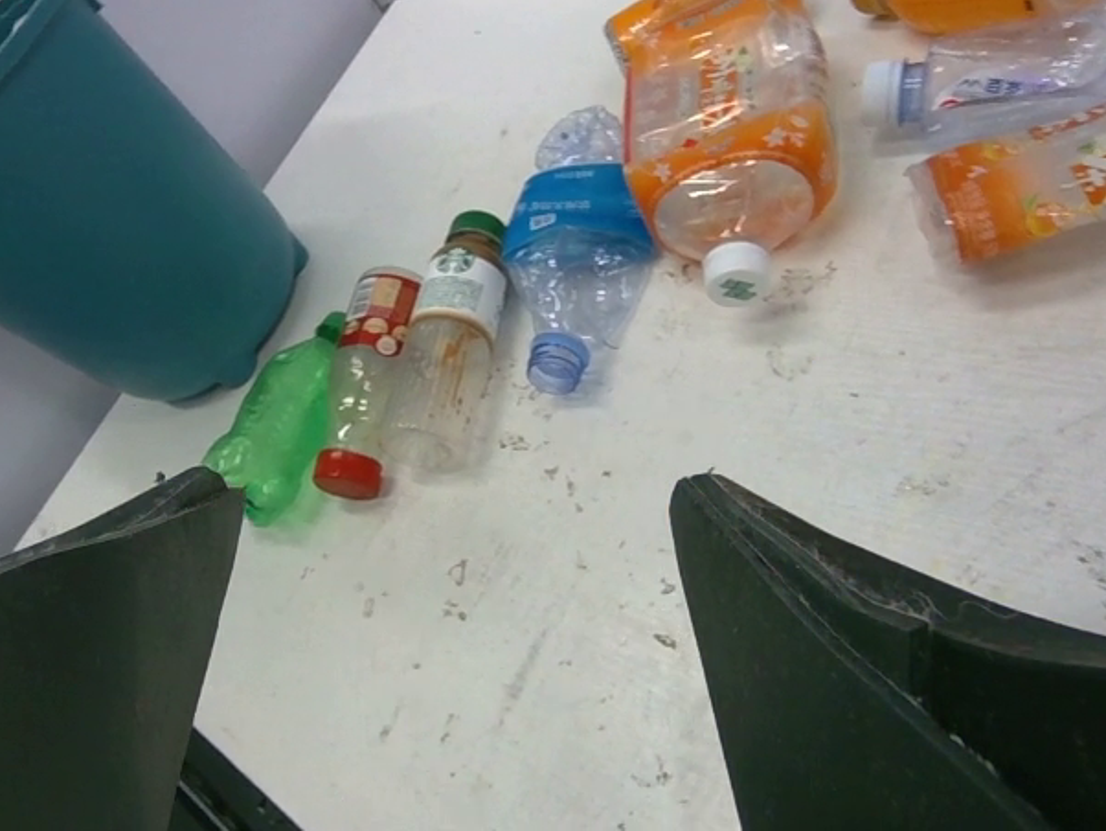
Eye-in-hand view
### Suppose a toy car drives from the small white cap at (735, 265) straight to the photo's left side. Does it have to cross the middle of the photo?
yes

### Rotate the picture so its right edge becomes the top. Is the green bottle at (259, 455) now above or below the small white cap at (735, 265)?
below

### Picture a shutter sliding up over the image from the bottom. Which gets covered first: the green bottle at (259, 455) or the small white cap at (735, 265)?
the green bottle

### Starting a slow upward pan at the bottom of the picture, which would a viewer see before the other: the small white cap at (735, 265) or the green bottle at (259, 455)?
the green bottle

